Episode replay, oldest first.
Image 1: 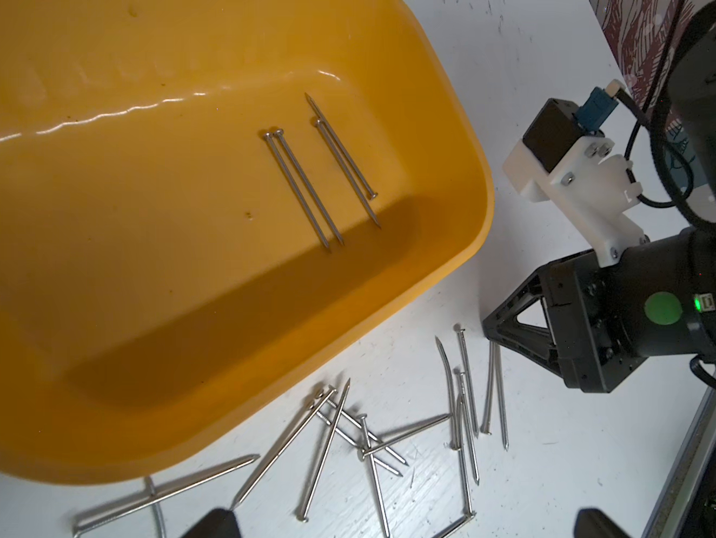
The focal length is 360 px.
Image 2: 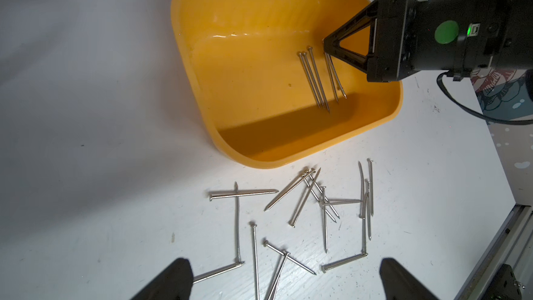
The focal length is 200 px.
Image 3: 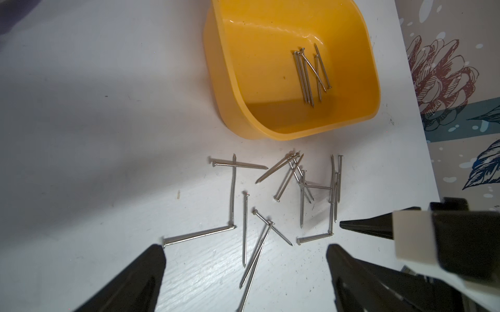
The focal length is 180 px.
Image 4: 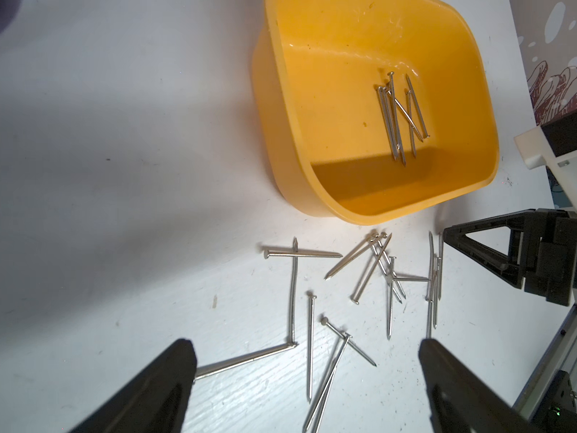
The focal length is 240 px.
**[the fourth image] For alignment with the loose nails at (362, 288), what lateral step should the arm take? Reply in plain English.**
The lateral move that lines the hand up with the loose nails at (362, 288) is 48 mm to the right.

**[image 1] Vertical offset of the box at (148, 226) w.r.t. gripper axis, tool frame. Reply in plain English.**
The gripper's vertical error to the box at (148, 226), expressed in its own frame, is 44 mm up.

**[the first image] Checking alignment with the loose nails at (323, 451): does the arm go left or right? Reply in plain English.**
Relative to my fingers, the loose nails at (323, 451) are on my left.

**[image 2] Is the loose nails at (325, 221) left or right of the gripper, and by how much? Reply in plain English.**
The TCP must translate sideways to align with the loose nails at (325, 221), by 46 mm to the right.

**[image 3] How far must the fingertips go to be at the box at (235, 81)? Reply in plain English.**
The Euclidean distance from the gripper fingertips to the box at (235, 81) is 111 mm.

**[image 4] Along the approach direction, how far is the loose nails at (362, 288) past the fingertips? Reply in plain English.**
The along-axis distance from the fingertips to the loose nails at (362, 288) works out to 104 mm.

